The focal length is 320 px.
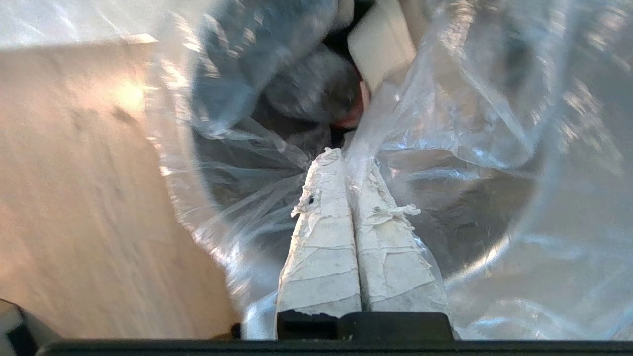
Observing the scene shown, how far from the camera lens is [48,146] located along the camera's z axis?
76.6cm

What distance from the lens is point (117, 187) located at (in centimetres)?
72.0

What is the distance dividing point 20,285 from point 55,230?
1.435 ft

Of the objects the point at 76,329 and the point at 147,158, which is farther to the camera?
the point at 76,329

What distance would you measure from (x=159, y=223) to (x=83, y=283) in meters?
0.460

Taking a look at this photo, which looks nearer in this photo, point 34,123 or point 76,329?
point 34,123

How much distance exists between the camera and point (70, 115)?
0.695 m

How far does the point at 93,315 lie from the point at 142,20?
91.5cm

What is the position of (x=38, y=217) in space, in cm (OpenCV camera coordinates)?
(-79.4, 10.4, 90.8)

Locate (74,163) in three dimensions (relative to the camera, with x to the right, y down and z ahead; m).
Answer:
(-0.569, -0.042, 0.750)

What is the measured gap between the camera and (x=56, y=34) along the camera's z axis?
24.70 inches

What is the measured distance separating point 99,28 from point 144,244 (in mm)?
466

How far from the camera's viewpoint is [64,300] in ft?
3.387

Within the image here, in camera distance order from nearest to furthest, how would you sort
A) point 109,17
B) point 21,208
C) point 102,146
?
1. point 109,17
2. point 102,146
3. point 21,208

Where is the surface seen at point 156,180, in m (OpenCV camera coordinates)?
(-0.330, -0.002, 0.660)

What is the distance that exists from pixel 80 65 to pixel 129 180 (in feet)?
0.811

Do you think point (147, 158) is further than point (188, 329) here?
No

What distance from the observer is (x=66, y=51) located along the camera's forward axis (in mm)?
632

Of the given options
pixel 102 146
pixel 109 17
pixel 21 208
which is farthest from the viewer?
pixel 21 208

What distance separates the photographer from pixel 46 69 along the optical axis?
67.4 cm

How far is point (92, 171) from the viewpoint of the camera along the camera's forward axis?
0.734 metres

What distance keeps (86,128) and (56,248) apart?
1.558 feet

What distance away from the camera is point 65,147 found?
2.439 ft
